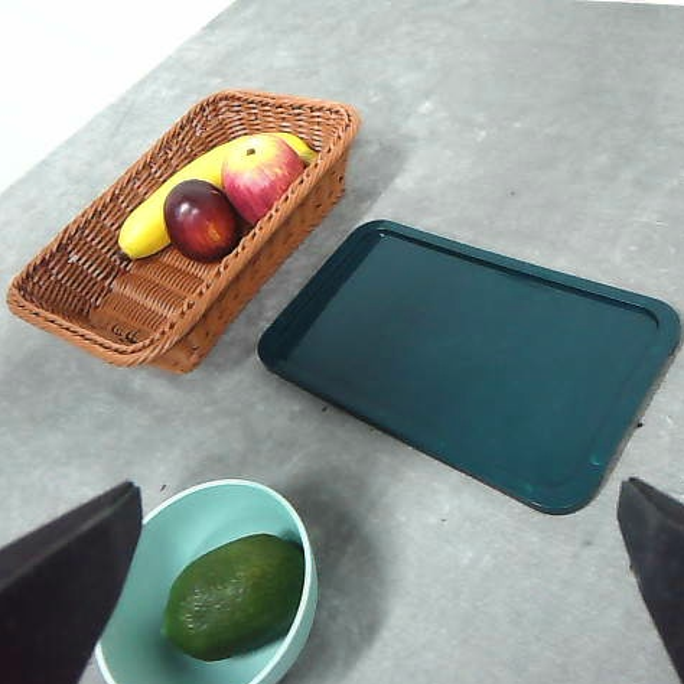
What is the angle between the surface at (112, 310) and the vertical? ~88 degrees
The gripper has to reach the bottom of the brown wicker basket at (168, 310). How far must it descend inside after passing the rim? ~5.3cm
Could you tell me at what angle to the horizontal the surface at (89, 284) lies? ~60 degrees
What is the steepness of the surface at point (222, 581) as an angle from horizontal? ~4 degrees
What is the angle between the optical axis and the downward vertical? ~42 degrees
